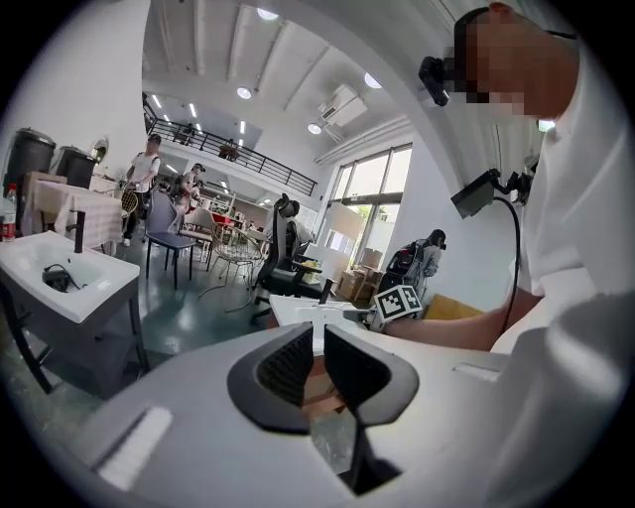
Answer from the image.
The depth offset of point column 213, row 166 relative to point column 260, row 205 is -1.70 m.
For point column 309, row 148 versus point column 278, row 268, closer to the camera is point column 278, row 268.
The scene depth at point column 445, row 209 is 2.28 m.
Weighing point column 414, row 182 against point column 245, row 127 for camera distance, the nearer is point column 414, row 182.
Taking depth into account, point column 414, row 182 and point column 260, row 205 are 5.76 m apart.
